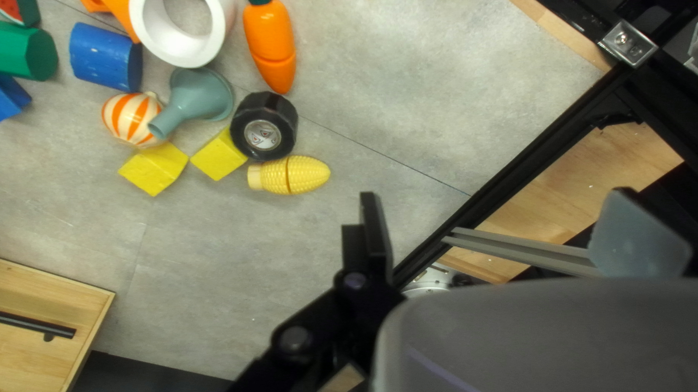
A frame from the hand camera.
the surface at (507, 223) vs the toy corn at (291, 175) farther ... surface at (507, 223)
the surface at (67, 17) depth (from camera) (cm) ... 30.9
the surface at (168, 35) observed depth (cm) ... 28.7
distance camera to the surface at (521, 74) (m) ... 0.325
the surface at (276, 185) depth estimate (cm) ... 37.2
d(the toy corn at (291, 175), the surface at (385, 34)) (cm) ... 14.8
